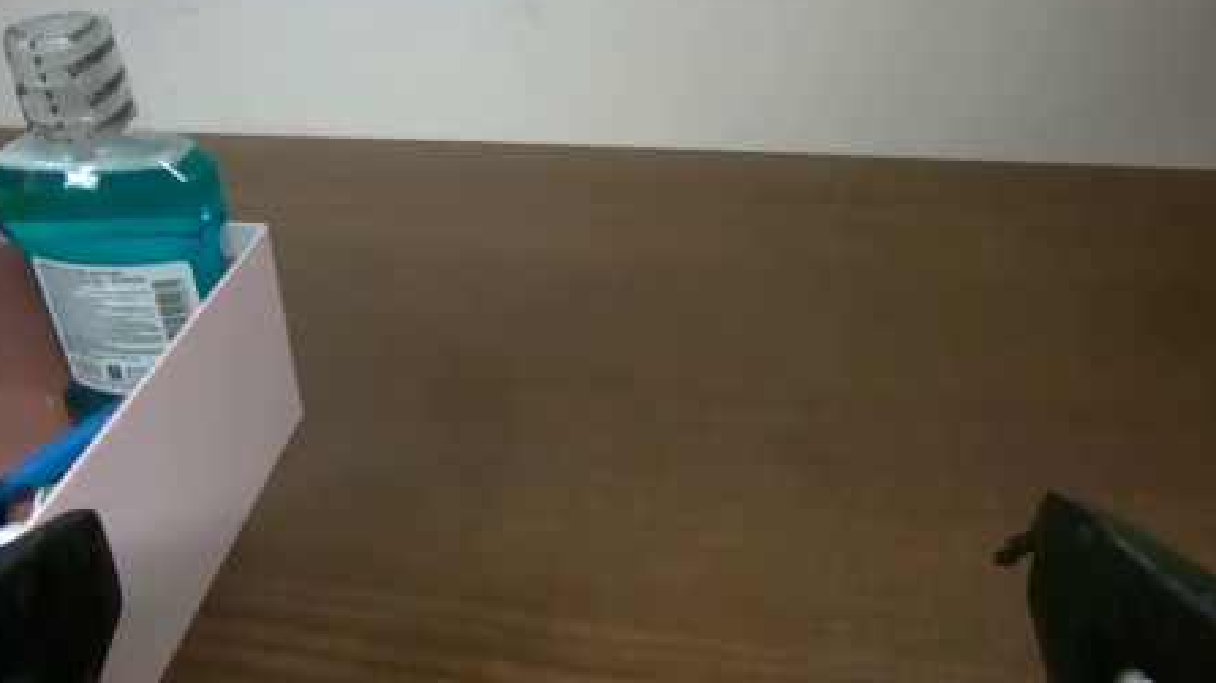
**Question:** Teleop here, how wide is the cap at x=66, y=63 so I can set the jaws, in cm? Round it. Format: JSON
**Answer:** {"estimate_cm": 3}

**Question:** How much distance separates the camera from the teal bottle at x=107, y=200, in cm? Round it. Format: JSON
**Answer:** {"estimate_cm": 28}

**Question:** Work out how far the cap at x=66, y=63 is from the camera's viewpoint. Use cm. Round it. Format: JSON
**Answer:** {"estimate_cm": 27}

